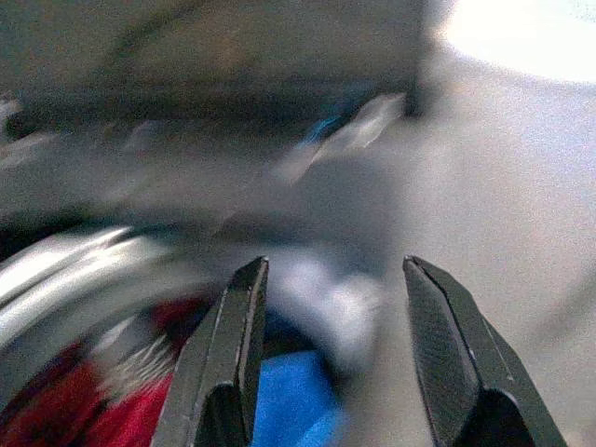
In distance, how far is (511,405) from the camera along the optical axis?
0.065m

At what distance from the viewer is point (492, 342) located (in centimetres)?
7.5

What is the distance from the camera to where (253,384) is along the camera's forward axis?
83 mm

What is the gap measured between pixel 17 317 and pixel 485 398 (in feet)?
1.589

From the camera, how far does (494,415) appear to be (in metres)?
0.069

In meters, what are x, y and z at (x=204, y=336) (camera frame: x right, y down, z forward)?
(-0.019, 0.024, 0.078)

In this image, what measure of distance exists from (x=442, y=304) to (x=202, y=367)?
53 millimetres

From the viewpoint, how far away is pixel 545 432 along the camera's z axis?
0.200 ft

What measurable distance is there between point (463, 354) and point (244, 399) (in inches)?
1.68

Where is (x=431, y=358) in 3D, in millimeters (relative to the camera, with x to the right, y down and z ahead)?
(31, 32, 87)

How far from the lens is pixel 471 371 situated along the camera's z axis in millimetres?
67

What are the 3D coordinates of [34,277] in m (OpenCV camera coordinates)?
(-0.292, 0.064, 0.417)

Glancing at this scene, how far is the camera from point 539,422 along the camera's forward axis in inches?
2.46

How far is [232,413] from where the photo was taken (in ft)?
0.231

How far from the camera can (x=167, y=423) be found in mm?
64

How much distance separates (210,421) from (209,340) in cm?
1.6
